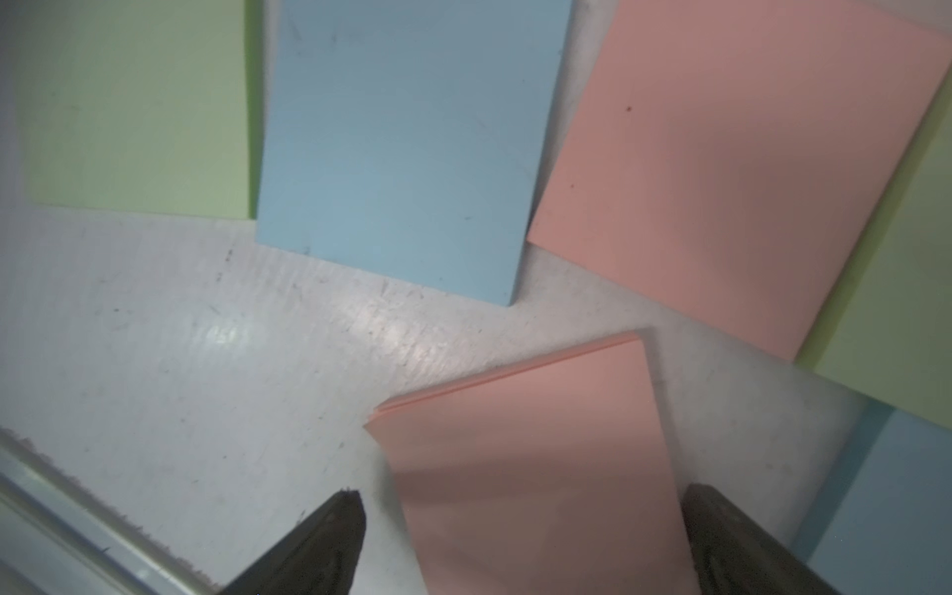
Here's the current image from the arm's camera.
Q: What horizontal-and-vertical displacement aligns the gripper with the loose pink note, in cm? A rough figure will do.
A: Translate 1 cm to the right and 1 cm up.
